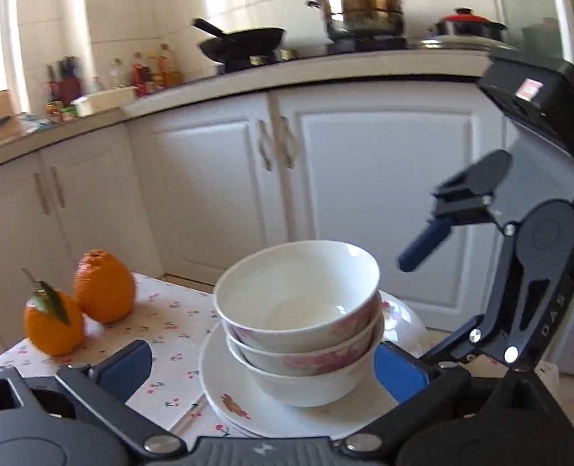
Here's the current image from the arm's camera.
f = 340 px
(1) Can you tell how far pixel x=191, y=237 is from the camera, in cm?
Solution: 124.9 centimeters or so.
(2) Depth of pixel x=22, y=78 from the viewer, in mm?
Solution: Around 1104 millimeters.
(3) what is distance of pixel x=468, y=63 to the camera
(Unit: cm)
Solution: The depth is 56.7 centimeters.
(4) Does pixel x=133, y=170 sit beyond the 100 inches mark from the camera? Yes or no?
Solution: No
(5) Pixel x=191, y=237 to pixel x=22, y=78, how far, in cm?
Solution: ~114.3 centimeters
